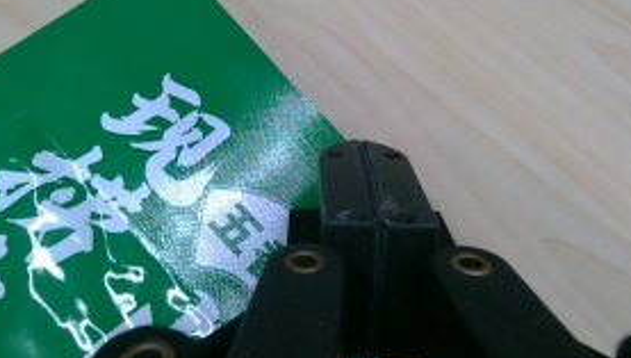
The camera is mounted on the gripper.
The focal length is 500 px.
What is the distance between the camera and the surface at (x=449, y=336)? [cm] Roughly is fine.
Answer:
7
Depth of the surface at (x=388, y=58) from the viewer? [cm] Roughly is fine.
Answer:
14
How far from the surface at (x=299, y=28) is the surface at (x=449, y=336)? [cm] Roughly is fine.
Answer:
10
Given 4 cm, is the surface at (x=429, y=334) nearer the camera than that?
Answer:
No
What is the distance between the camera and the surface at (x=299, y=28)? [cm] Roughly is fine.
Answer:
14
